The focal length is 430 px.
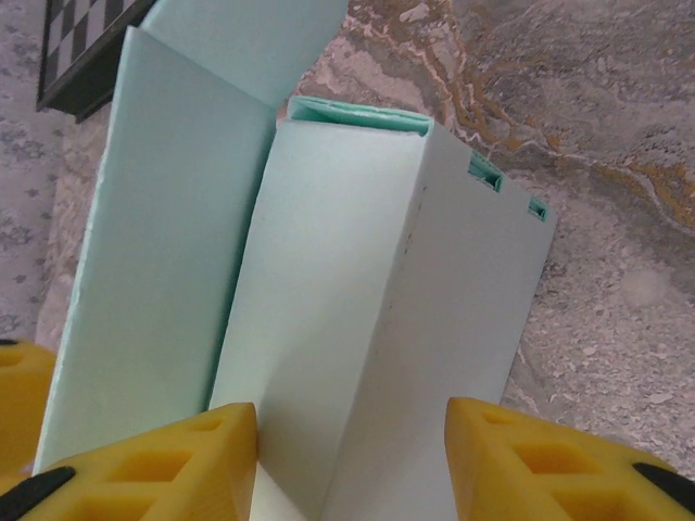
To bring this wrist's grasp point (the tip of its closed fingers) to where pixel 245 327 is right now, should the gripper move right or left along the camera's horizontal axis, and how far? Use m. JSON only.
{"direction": "left", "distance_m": 0.025}

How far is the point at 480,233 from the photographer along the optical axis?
4.14 inches

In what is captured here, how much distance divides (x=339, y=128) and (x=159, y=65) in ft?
0.113

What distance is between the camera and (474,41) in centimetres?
18.3

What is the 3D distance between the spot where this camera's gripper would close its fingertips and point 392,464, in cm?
1.7

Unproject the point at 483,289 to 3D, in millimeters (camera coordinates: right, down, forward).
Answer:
(37, 8, 117)

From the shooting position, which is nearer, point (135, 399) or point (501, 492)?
point (501, 492)

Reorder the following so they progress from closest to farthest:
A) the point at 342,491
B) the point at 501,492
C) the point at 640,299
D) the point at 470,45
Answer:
1. the point at 501,492
2. the point at 342,491
3. the point at 640,299
4. the point at 470,45

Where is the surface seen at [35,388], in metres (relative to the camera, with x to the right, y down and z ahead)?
(-0.100, 0.041, 0.134)

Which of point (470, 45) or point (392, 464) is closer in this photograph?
point (392, 464)

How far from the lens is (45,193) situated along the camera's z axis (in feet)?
1.806

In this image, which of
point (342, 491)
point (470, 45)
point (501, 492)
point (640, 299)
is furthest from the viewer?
point (470, 45)

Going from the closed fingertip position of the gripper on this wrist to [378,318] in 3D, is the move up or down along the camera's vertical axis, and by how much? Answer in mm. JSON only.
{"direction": "up", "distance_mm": 25}

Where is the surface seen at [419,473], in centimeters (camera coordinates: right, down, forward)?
(1.9, 5.8, 11.4)

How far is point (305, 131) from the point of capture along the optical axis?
0.090m

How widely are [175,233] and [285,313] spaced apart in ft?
0.091

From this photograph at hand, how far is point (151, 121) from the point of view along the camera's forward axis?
0.252 feet

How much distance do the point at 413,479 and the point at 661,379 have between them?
0.280 feet

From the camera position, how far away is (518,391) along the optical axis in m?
0.158

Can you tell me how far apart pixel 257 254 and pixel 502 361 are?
9.9cm

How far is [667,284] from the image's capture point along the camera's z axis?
0.434 feet

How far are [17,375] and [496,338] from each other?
15.2cm

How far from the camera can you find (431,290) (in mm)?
92

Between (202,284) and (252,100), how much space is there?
0.138ft

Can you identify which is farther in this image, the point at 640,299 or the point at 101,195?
the point at 640,299

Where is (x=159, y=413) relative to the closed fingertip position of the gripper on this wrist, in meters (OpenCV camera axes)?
(-0.044, -0.001, 0.001)

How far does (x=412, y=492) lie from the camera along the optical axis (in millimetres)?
113
